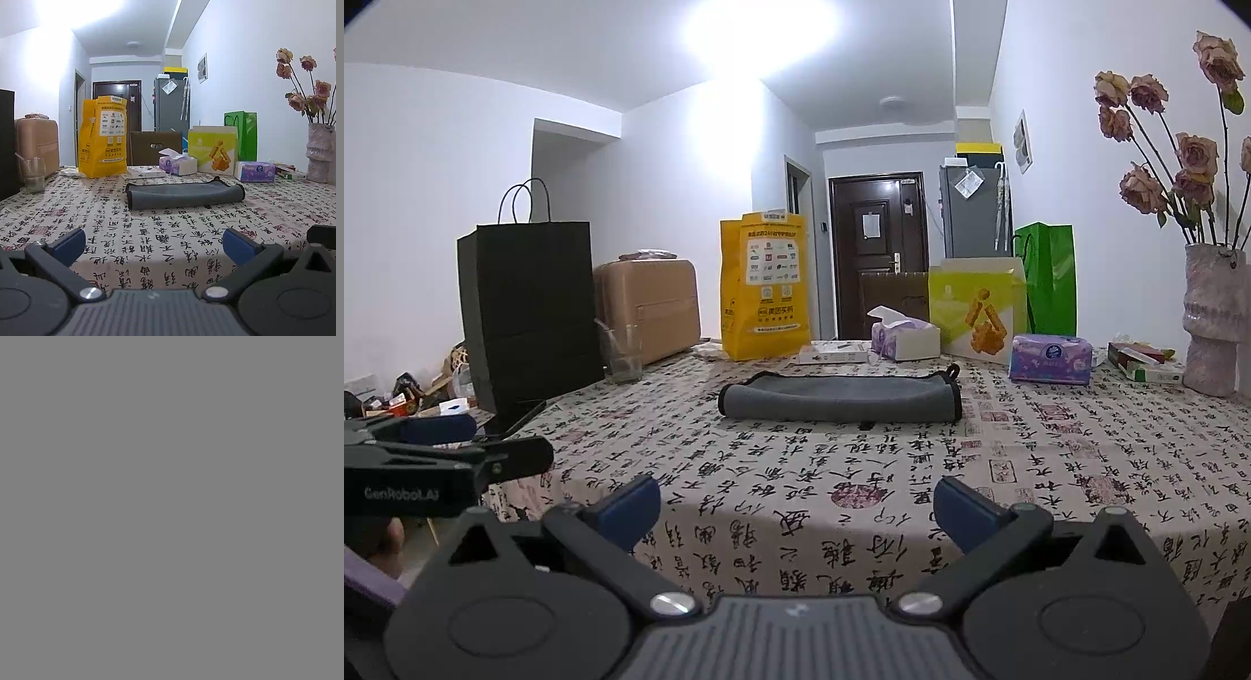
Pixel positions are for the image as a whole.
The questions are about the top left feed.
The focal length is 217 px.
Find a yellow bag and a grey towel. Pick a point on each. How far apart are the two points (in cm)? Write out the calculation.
Yellow bag: pixel (102, 139), depth ≈ 77.0 cm
Grey towel: pixel (186, 196), depth ≈ 49.0 cm
Offset across the image ≈ 32.1 cm
Depth offset = 77.0 - 49.0 = 28.0 cm
Straight-line distance = √(offset across the image² + depth offset²) = √(32.1² + 28.0²) = 42.6 cm
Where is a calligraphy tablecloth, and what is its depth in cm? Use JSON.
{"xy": [173, 245], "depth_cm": 32.5}
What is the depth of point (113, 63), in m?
4.625
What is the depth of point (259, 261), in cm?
7.6
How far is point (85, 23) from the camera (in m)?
2.717
